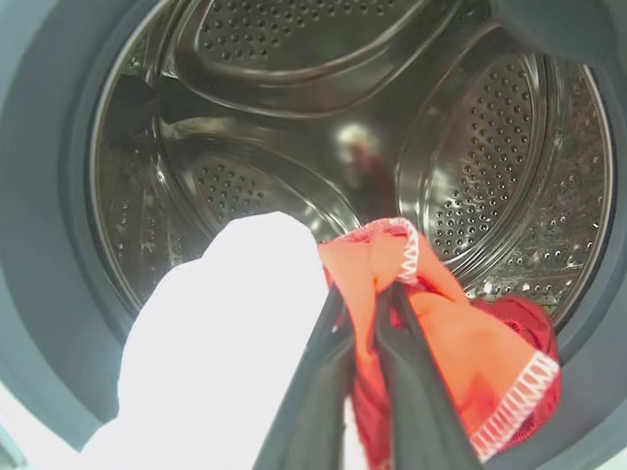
depth of the spot at pixel 64,9 (m): 0.116
the spot at pixel 107,289 or the spot at pixel 88,20 in front: spot at pixel 88,20
the spot at pixel 17,39 camera depth (m): 0.112
the spot at pixel 74,235 camera distance (m): 0.199
measured depth of the spot at pixel 99,288 (m): 0.222
the spot at pixel 49,266 observed depth (m): 0.185
estimated 3D distance, the spot at pixel 74,235 to the spot at pixel 64,9 (m): 0.116
